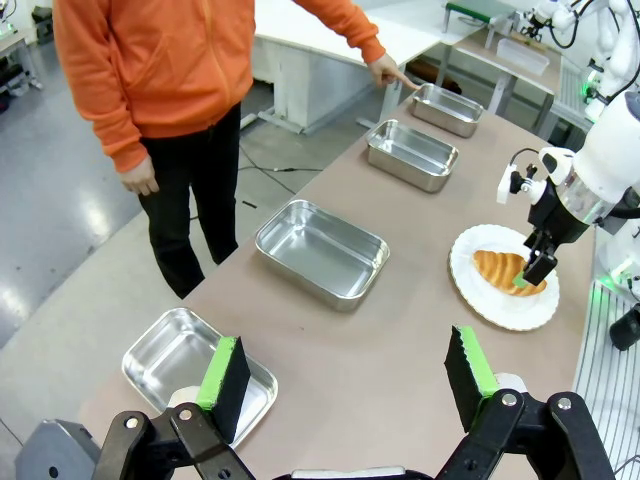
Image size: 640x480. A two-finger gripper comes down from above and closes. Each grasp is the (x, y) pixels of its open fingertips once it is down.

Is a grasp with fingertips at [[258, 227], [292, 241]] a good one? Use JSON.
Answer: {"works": true}

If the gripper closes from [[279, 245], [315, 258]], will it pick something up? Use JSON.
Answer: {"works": false, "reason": "misses"}

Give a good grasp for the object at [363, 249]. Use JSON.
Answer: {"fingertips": [[288, 297], [306, 271]]}

